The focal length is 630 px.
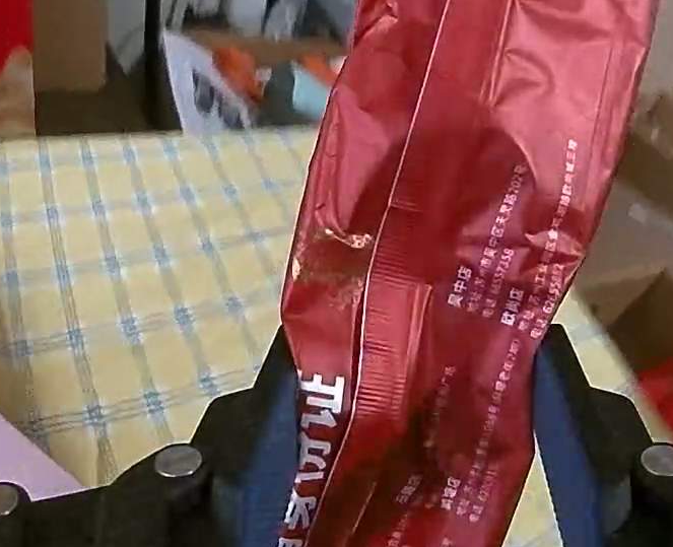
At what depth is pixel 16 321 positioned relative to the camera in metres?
0.298

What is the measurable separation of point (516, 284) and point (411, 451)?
0.036 meters

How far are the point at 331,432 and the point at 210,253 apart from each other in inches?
10.56

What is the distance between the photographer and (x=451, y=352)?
0.112 metres

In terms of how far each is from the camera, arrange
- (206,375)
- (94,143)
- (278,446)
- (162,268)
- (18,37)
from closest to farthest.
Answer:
(278,446) → (206,375) → (162,268) → (94,143) → (18,37)

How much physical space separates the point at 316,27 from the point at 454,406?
108.9 centimetres

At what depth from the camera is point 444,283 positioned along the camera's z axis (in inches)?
4.39

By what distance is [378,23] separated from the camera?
107 millimetres

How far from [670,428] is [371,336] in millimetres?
420

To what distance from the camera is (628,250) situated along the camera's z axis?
782 millimetres

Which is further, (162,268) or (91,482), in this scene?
(162,268)

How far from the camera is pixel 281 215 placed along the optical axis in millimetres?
405

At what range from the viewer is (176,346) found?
0.315m

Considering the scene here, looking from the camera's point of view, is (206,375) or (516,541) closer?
(516,541)

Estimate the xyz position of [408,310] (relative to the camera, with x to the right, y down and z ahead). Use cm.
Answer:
(1.3, 0.7, 11.2)

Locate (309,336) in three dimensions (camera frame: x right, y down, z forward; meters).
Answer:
(-0.005, 0.011, 0.112)

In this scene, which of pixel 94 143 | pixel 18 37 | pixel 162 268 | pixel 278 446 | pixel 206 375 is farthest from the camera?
pixel 18 37

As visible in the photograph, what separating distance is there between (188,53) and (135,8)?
0.368m

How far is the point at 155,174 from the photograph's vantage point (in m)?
0.403

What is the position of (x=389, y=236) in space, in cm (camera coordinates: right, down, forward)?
(0.9, -0.6, 11.1)

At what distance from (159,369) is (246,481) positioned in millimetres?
234

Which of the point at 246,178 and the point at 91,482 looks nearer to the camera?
the point at 91,482

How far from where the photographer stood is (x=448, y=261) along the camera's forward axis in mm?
111
